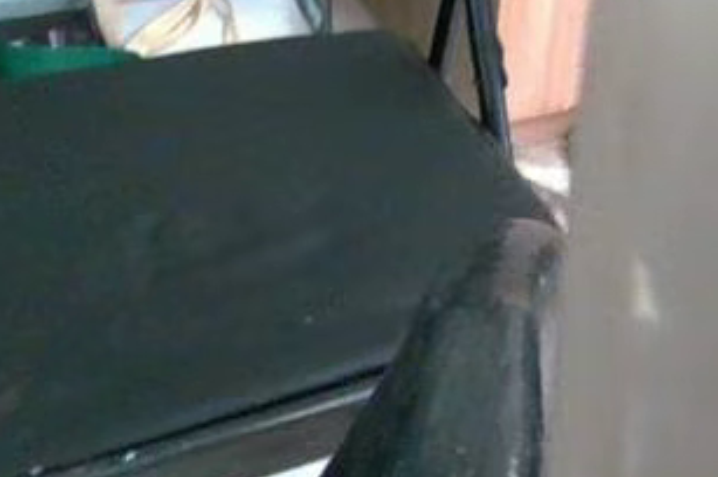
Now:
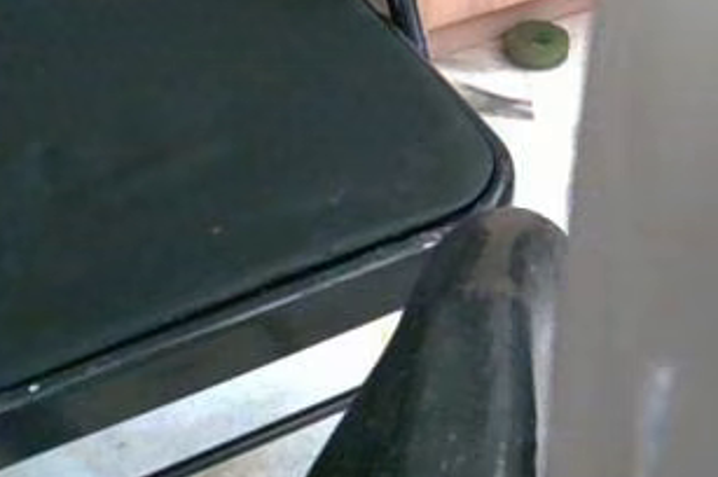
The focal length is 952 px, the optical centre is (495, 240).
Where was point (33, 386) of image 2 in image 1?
[130, 455]
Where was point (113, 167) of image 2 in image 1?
[215, 247]
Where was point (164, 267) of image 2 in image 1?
[258, 350]
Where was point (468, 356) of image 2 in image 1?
on the gripper
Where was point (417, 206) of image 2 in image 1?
hidden
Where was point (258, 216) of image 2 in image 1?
[348, 307]
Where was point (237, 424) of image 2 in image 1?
out of view
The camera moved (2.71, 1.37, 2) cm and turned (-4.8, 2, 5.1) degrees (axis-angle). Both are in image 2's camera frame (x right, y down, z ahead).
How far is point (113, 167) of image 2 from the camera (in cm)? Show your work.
Match in image 1: (215, 247)
Lens distortion: small
With the camera's turn undone = (215, 247) rotated by (4.8, -2, -5.1) degrees = (176, 194)
Parallax in x = 176 − 113 = 63 px
Pixels from centre = 176 − 495 = -319 px
Depth = (focal length × move right − pixels from centre × move ahead) ÷ parallax = (952 × 2.71 − (-319) × 2) ÷ 63 = (2579.92 − (-638)) ÷ 63 = 3217.92 ÷ 63 = 51.1 cm
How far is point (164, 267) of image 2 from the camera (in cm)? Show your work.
Match in image 1: (258, 350)
Lens distortion: small
With the camera's turn undone = (258, 350) rotated by (4.8, -2, -5.1) degrees = (231, 293)
Parallax in x = 231 − 164 = 67 px
Pixels from centre = 231 − 495 = -264 px
Depth = (focal length × move right − pixels from centre × move ahead) ÷ parallax = (952 × 2.71 − (-264) × 2) ÷ 67 = (2579.92 − (-528)) ÷ 67 = 3107.92 ÷ 67 = 46.4 cm
